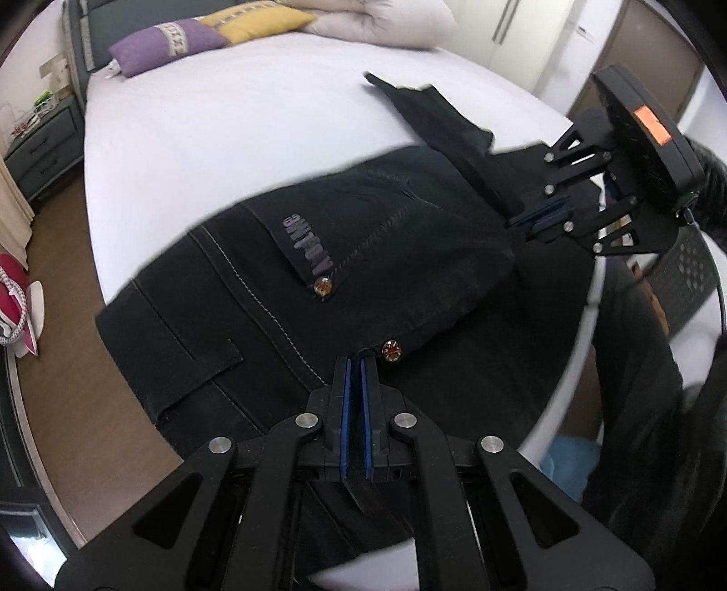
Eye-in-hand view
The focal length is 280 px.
Find the distance between the spot at (164, 149) and the camera.
(A) 301 mm (B) 433 mm (C) 893 mm (D) 622 mm
(A)

From the camera, how far is the bed located at (227, 137)?
(A) 310 mm (B) 204 mm (C) 472 mm (D) 134 mm
(A)

From the rivet located at (390, 351), how far is the spot at (245, 462)?
(A) 50 mm (B) 13 mm (C) 25 mm (D) 98 mm
(D)

What is the distance between the spot at (221, 155) and the bed located at (227, 137), measured point to point?
(A) 52 mm (B) 25 mm
(A)

Between the spot at (221, 155) and the rivet located at (390, 351), which is nearer the lens?
(A) the spot at (221, 155) (B) the rivet located at (390, 351)
(B)

Which one's further back, the spot at (245, 462) or the spot at (418, 287)?
(A) the spot at (245, 462) (B) the spot at (418, 287)
(B)

Compute the depth of the spot at (520, 441) in camera coordinates.
(A) 90 mm (B) 143 mm (C) 226 mm
(B)

Find the distance between the spot at (559, 253) and the camera.
(A) 223 mm (B) 114 mm
(A)

